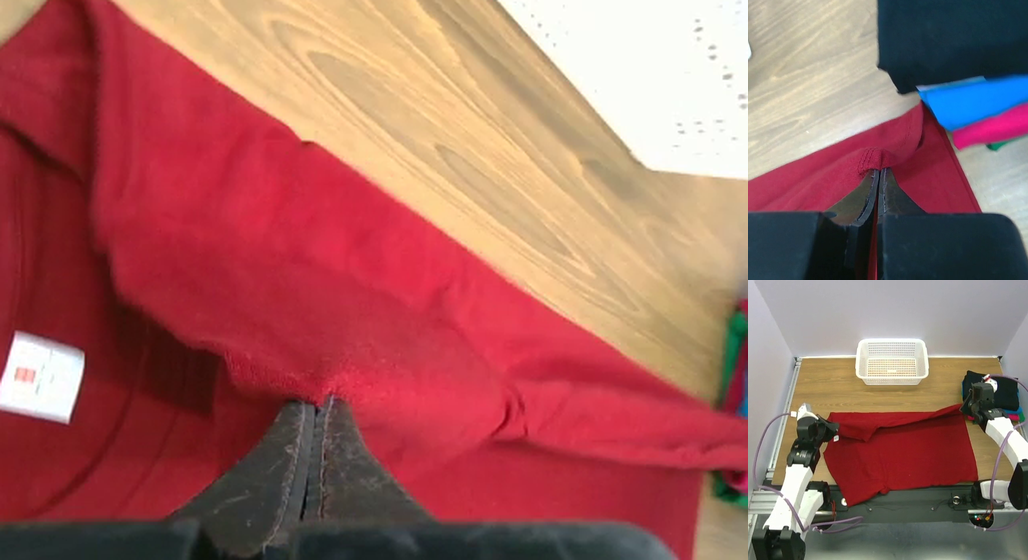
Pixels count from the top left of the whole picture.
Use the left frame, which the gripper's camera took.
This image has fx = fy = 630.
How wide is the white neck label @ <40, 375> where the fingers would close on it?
1.0 inches

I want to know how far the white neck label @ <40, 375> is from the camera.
9.0 inches

